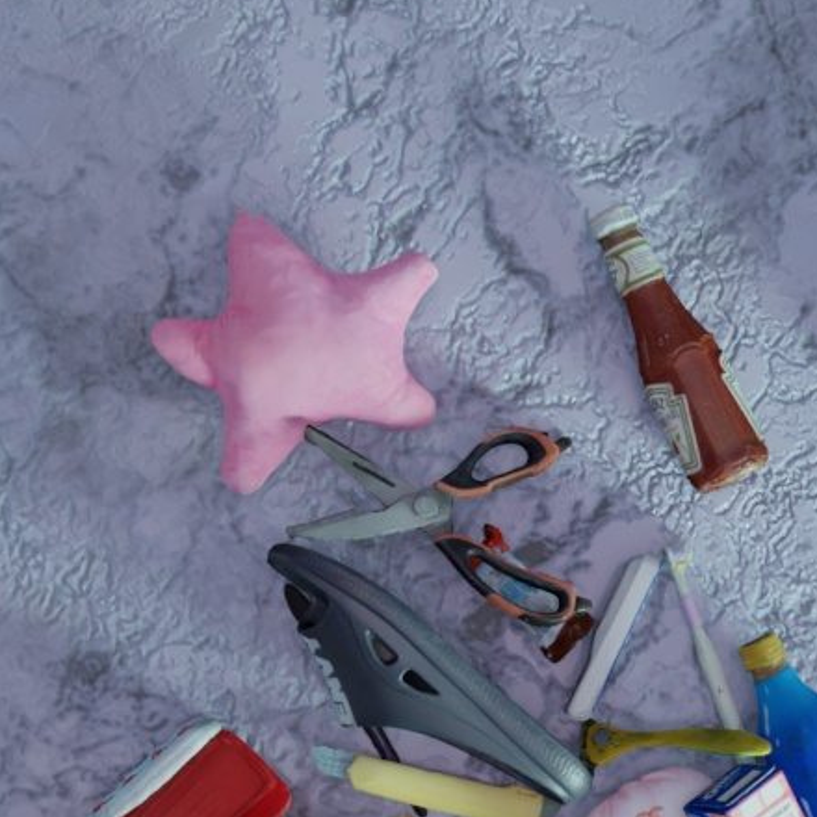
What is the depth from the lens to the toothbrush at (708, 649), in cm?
120.7
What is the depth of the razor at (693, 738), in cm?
117.5
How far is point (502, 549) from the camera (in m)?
1.162
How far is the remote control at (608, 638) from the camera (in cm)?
118.3
